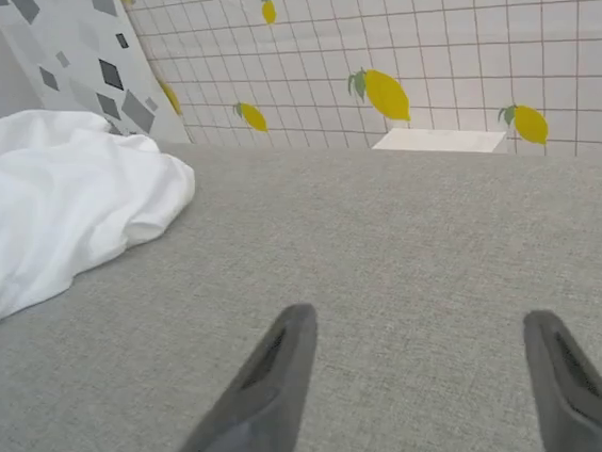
- pixel <281, 183> → pixel <186, 131> length (centimeters): 103.3
- depth to pixel <432, 50> (centimeters): 84.3
- pixel <74, 232>–pixel <358, 107> distance (centimeters): 75.9
- estimated 3D distance, pixel <381, 398> to pixel <432, 50> (centimeters): 77.1
- depth to pixel <281, 183> (centimeters): 36.2
